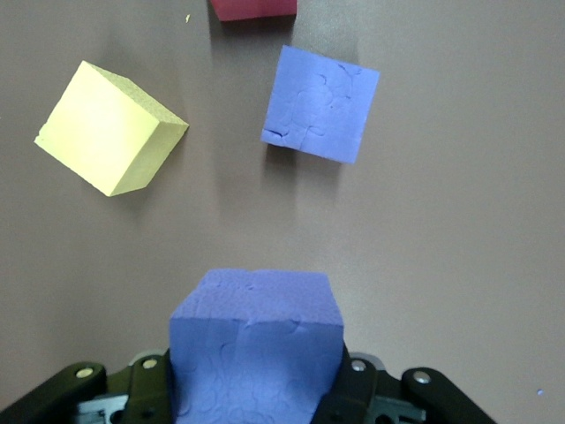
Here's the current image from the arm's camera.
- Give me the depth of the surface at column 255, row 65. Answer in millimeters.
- roughly 264 millimeters
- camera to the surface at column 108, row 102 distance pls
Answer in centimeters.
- roughly 21 centimeters
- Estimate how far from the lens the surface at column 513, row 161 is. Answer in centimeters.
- roughly 27 centimeters
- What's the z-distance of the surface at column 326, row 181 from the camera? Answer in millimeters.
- roughly 279 millimeters
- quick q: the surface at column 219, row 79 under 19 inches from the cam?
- yes
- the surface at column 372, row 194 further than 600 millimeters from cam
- no
